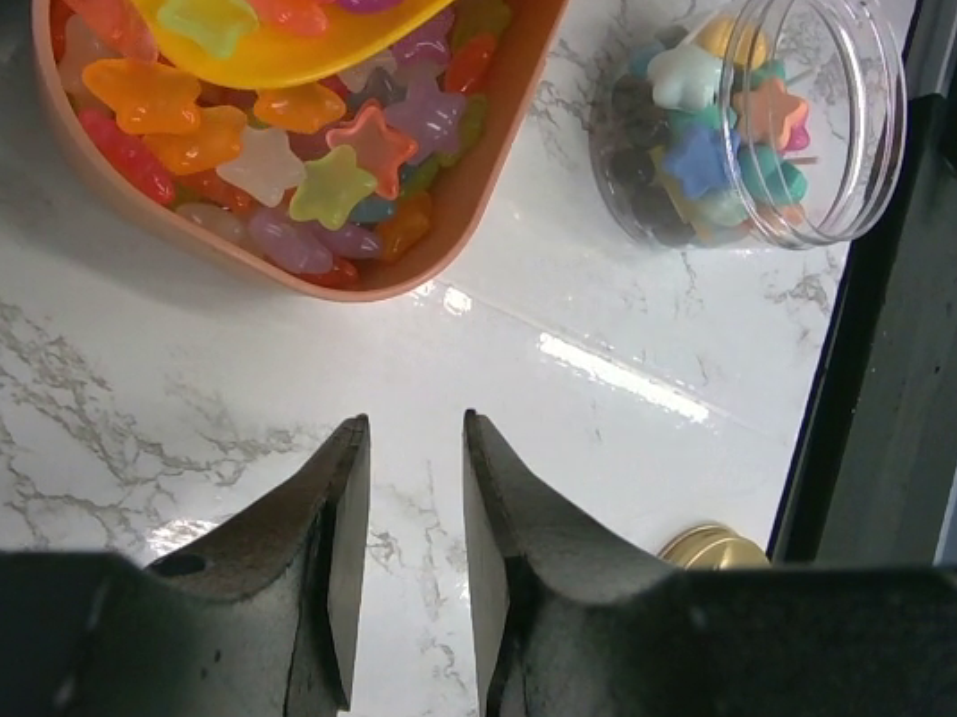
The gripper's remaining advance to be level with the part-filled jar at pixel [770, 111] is 122 mm.
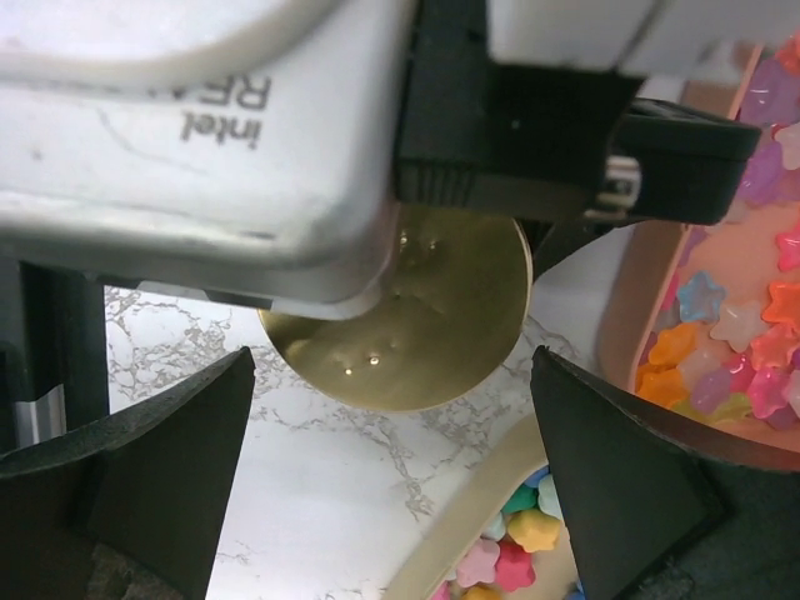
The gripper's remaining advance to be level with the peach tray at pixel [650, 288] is 32 mm.
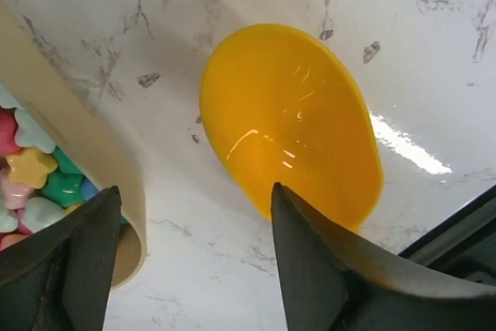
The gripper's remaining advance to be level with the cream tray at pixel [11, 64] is 33 mm.
